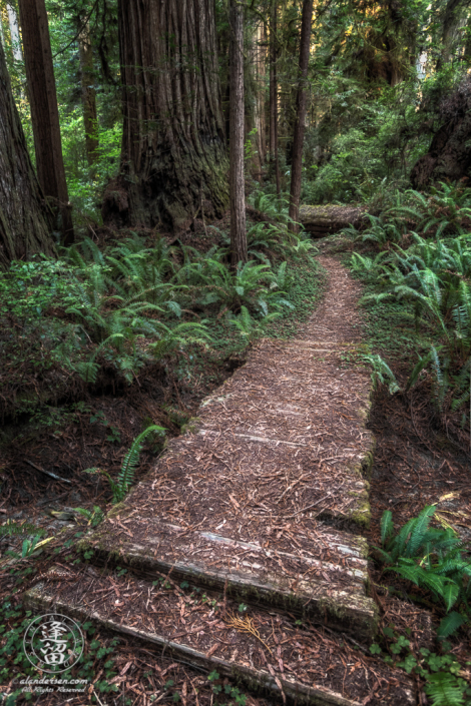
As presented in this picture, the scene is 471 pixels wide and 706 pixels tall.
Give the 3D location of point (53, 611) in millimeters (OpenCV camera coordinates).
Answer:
(-890, 1265, 2029)

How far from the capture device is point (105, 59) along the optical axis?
338 inches

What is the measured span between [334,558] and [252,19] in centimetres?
1025

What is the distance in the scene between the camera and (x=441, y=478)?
359 cm

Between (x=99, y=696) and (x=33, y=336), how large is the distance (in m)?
2.60

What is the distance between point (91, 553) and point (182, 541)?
19.8 inches

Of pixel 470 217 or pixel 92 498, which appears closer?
pixel 92 498

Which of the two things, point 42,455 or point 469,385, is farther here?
point 469,385

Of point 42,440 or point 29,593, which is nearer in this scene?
point 29,593

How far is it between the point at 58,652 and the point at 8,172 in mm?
4484

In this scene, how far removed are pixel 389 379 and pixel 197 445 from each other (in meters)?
2.36

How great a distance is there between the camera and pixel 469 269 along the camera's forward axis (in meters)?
5.46

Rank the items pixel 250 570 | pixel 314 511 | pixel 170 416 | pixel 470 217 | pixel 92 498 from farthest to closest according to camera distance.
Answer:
pixel 470 217 → pixel 170 416 → pixel 92 498 → pixel 314 511 → pixel 250 570

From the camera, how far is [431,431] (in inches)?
160

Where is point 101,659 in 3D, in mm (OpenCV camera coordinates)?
(-597, 1369, 1852)

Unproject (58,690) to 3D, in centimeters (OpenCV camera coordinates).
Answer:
(-75, 143, 176)

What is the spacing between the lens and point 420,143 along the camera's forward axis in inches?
403

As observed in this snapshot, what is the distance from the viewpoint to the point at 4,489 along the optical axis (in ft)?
10.3

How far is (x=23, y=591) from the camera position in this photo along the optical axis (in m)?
2.18

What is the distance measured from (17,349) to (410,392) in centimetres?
378

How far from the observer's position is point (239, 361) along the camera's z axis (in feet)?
16.6

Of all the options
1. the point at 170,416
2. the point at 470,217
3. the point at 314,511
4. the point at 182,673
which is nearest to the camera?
the point at 182,673

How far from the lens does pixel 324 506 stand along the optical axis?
257 centimetres
